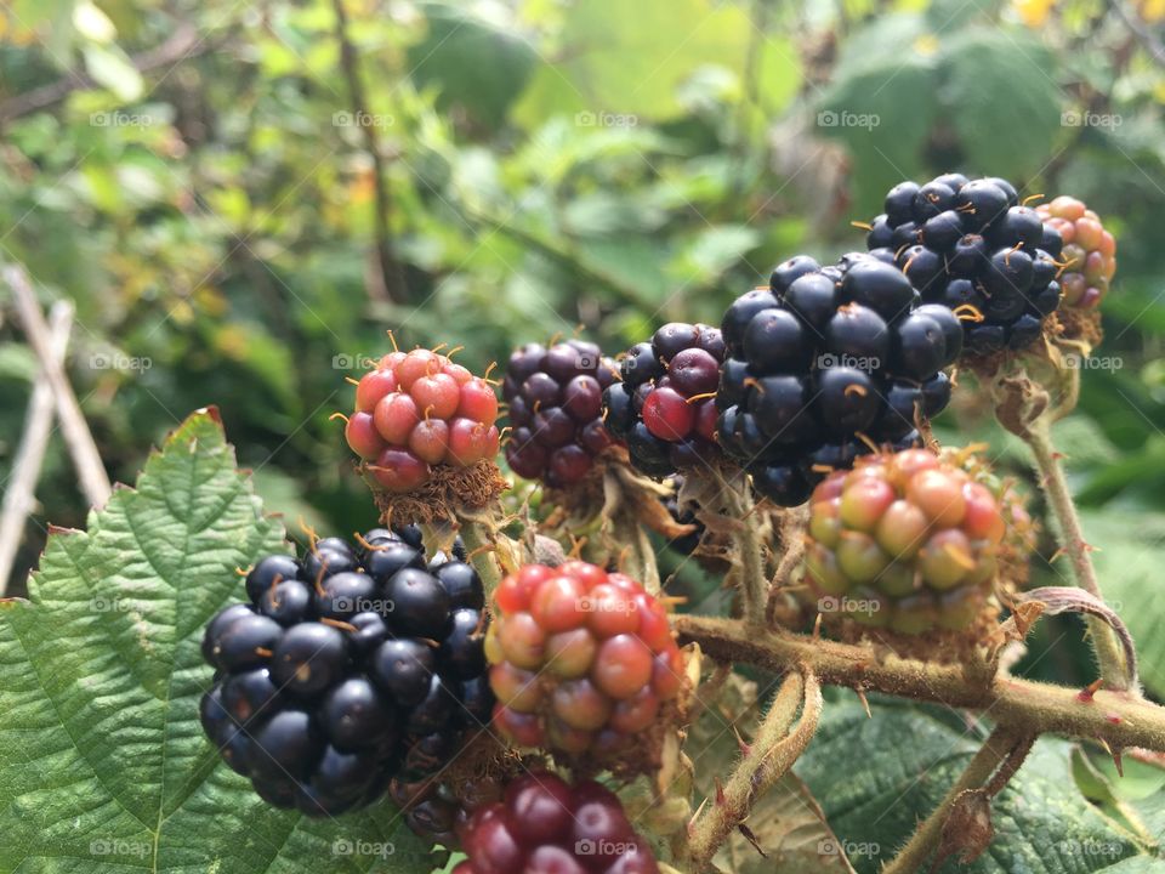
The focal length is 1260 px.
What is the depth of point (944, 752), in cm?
12.0
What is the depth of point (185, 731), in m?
0.106
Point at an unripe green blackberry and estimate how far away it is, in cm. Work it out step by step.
Position in the image: (904, 542)
Opposite edges: (807, 549), (1006, 532)
Size in the image = √((1006 − 807)² + (549 − 532)²) = 200 px
Physical size ≈ 1.3 cm
Distance = focal length × physical size / size in the image = 1260 × 1.3 / 200 = 8.2 cm
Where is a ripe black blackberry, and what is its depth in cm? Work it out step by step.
Position in the image: (347, 671)
Opposite edges: (223, 756), (481, 582)
Size in the image = √((481 − 223)² + (756 − 582)²) = 311 px
Physical size ≈ 2.1 cm
Distance = focal length × physical size / size in the image = 1260 × 2.1 / 311 = 8.5 cm
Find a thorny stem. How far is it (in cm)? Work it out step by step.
Position in the image: (1077, 550)
Opposite edges: (1035, 421), (1120, 688)
Size in the image = √((1120 − 1035)² + (688 − 421)²) = 280 px
Physical size ≈ 2.5 cm
Distance = focal length × physical size / size in the image = 1260 × 2.5 / 280 = 11.2 cm
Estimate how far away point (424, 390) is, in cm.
9.6
